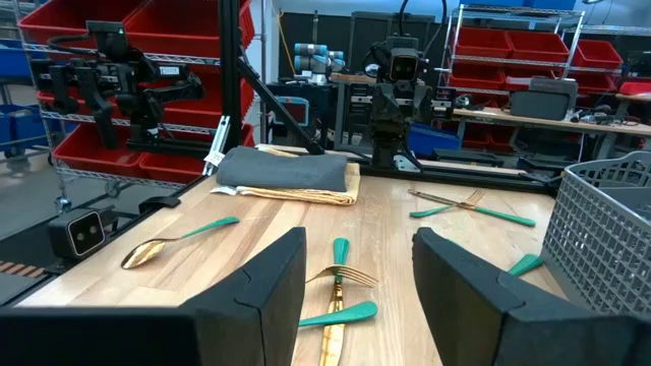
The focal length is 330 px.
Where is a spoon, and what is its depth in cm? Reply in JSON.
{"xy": [150, 248], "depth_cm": 41.0}
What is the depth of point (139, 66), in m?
0.805
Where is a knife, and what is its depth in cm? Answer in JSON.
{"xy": [333, 330], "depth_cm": 31.1}
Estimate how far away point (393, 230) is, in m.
0.517
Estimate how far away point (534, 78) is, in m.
3.139
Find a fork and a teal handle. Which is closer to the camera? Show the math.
Fork: pixel (344, 270), depth ≈ 38.3 cm
Teal handle: pixel (360, 311), depth ≈ 33.0 cm
Comparison: 33.0 < 38.3
Closer to the camera: teal handle
